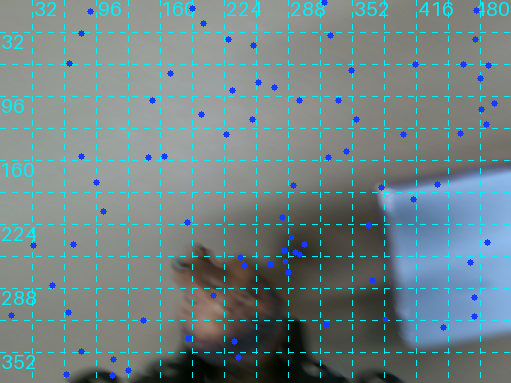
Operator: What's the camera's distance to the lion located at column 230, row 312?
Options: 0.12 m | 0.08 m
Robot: 0.12 m
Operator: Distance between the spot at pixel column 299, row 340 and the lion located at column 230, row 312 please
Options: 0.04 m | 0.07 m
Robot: 0.04 m
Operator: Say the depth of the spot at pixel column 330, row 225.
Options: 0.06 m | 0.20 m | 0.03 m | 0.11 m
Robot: 0.20 m
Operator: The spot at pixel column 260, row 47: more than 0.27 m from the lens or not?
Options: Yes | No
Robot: No
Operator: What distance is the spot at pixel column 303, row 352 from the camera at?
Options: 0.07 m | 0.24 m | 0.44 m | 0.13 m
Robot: 0.13 m
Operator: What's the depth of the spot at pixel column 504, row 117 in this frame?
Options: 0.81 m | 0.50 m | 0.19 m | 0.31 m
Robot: 0.19 m
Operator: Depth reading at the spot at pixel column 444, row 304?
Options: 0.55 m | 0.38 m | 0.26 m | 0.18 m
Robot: 0.18 m
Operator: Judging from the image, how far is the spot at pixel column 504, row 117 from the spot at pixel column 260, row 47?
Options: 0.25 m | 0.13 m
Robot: 0.13 m
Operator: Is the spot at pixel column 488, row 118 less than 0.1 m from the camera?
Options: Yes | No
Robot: No
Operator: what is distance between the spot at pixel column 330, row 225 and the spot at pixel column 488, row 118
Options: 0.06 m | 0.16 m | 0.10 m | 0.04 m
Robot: 0.10 m
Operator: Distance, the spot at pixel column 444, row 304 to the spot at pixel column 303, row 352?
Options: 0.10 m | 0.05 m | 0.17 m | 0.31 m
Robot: 0.10 m
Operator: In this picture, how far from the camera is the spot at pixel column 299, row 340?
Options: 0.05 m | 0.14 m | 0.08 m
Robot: 0.14 m
